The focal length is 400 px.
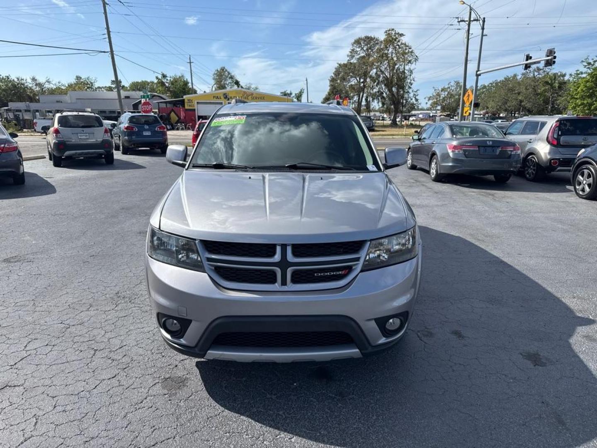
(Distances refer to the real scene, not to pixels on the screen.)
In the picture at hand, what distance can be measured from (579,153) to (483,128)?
2.27 metres

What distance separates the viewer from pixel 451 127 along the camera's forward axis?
407 inches

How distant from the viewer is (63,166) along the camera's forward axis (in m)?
13.5

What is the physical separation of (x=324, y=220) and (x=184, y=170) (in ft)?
5.48

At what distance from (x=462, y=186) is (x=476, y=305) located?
23.0 feet

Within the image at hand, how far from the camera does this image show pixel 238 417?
237cm

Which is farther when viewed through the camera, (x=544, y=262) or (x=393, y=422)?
(x=544, y=262)

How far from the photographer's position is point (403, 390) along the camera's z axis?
2605mm

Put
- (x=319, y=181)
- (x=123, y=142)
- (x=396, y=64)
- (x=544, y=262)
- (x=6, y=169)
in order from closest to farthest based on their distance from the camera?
(x=319, y=181) → (x=544, y=262) → (x=6, y=169) → (x=123, y=142) → (x=396, y=64)

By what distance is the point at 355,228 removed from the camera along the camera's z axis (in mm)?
2400

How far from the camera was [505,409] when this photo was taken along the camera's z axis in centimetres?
244

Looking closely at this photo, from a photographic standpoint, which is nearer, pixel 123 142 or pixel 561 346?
pixel 561 346

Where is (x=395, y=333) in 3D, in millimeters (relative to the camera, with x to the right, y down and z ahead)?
(601, 681, 2463)

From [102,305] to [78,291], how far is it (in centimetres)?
49

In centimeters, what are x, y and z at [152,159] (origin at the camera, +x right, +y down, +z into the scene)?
(-585, -258, 1586)

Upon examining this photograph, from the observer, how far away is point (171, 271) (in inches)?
94.0

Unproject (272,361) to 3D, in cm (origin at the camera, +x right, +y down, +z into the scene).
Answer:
(-15, 79, 228)

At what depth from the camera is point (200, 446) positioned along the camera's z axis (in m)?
2.14

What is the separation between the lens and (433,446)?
2148 mm

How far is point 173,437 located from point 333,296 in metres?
1.18

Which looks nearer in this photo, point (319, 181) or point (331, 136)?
point (319, 181)

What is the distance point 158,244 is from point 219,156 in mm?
1343

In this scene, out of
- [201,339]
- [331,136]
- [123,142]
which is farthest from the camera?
[123,142]
